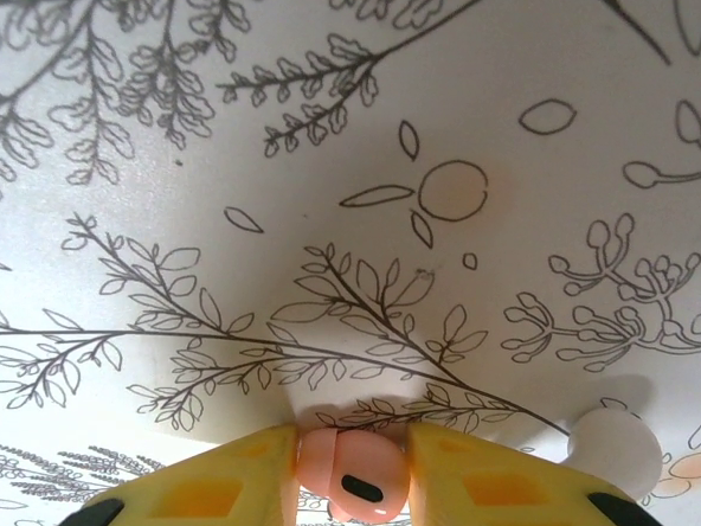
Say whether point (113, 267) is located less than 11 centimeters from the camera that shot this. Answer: yes
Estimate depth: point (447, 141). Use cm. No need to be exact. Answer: Somewhere near 6 centimeters.
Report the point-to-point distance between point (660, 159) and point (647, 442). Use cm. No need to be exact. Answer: Close to 5 centimeters.
